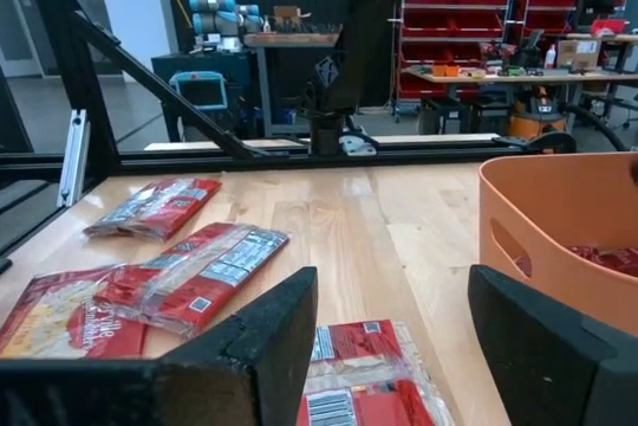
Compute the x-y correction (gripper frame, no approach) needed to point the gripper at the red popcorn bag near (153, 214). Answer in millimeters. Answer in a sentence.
To center the red popcorn bag near (153, 214) on the tool axis, the gripper moves 251 mm to the left and 103 mm down.
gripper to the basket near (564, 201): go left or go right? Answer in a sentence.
To line up with the basket near (564, 201), the gripper must shift right.
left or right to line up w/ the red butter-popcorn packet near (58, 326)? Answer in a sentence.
With the gripper as reference, the red butter-popcorn packet near (58, 326) sits to the left.
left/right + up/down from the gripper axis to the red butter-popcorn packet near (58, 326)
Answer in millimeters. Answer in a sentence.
The in-plane displacement from the gripper axis to the red butter-popcorn packet near (58, 326) amounts to 238 mm to the left and 126 mm down.
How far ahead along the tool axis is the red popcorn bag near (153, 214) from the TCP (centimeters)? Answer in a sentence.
Along the gripper's pointing direction, the red popcorn bag near (153, 214) lies ahead of the fingertips by 33 cm.
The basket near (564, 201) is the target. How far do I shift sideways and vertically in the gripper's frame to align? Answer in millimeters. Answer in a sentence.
The alignment correction needed for the basket near (564, 201) in the gripper's frame is 176 mm to the right and 53 mm down.
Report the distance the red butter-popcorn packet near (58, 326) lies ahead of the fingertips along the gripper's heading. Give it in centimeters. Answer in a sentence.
Along the gripper's pointing direction, the red butter-popcorn packet near (58, 326) lies ahead of the fingertips by 15 cm.
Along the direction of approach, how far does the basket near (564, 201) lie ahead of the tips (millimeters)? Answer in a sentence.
Along the tool axis, the basket near (564, 201) sits beyond the tool tip by 227 mm.
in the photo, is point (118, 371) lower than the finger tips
Yes.
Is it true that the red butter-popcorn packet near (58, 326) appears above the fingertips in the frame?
No.
